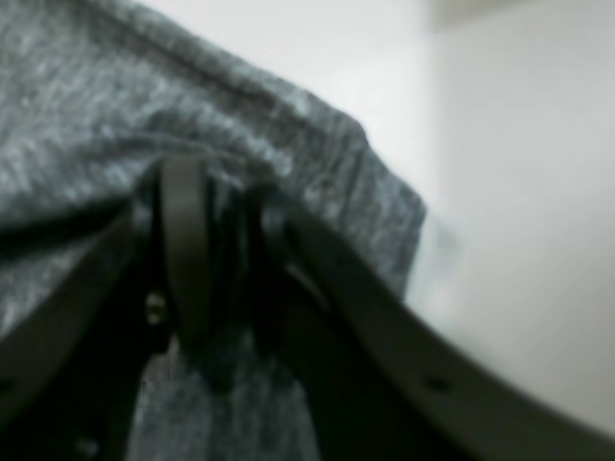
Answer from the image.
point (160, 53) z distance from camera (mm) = 114
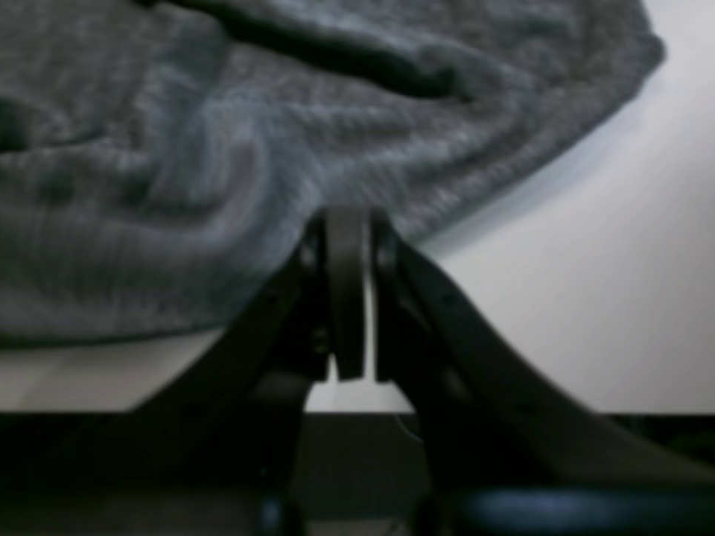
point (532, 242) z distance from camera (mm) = 173
